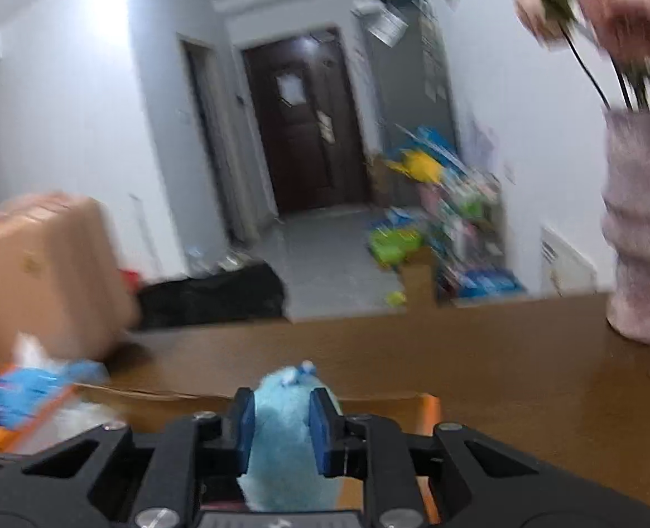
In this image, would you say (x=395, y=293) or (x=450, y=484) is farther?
(x=395, y=293)

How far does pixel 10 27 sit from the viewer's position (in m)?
2.29

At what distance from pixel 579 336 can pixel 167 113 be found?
304.3cm

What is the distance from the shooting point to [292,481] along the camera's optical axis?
0.12m

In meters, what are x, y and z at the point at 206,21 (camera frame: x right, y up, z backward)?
(-1.139, 2.543, -3.649)

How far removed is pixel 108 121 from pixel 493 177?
244.7 cm

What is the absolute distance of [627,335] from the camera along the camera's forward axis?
14.21 inches

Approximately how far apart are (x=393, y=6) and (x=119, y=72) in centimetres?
192.9

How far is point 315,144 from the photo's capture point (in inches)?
180.89

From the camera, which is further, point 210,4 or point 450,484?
point 210,4

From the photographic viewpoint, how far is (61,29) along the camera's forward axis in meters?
2.28

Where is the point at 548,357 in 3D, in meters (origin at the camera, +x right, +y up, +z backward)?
(0.231, -0.089, -0.373)

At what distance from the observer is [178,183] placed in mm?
2863

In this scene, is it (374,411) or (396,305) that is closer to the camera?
(374,411)

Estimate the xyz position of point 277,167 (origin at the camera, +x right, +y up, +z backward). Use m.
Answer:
(-0.534, 1.120, -4.719)

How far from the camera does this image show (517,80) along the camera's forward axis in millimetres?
1260

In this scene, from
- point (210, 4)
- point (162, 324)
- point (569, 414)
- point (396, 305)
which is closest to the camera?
point (569, 414)

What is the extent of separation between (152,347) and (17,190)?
3277mm

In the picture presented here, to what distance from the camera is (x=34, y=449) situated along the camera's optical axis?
26.5cm

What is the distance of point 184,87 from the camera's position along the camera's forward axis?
3.10 m

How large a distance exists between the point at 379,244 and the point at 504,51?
1.62 metres

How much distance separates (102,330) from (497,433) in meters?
0.50

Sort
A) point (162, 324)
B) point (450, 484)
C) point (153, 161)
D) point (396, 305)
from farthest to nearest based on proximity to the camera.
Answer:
point (153, 161) > point (396, 305) > point (162, 324) > point (450, 484)
